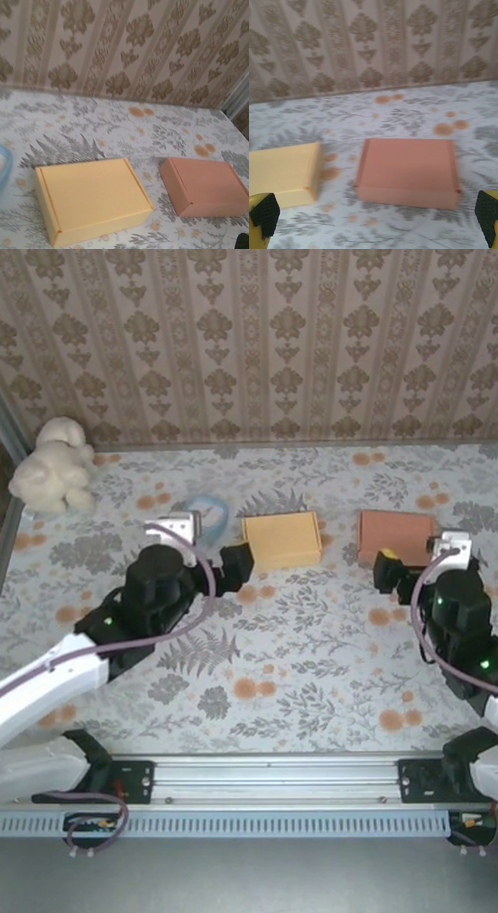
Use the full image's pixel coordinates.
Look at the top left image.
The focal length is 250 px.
### Distance-wise, which is closer to the fingertips: the orange paper box at <207, 187> or the yellow paper box at <91, 198>?
yellow paper box

